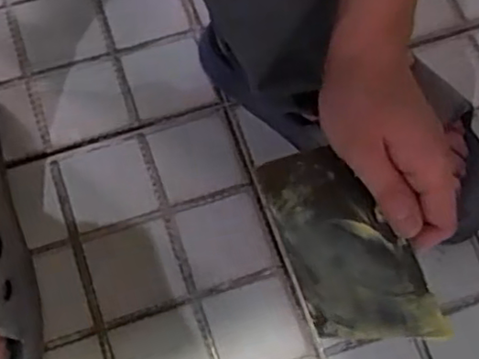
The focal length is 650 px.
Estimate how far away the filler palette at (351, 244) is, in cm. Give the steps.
Edge pixels: (298, 152), (387, 338)
Real size ≈ 12.3 cm
Apparent size = √((387 - 298)² + (338 - 152)²) = 206 px
Distance from the camera = focal length × real size / apparent size = 650 × 12.3 / 206 = 38.8 cm
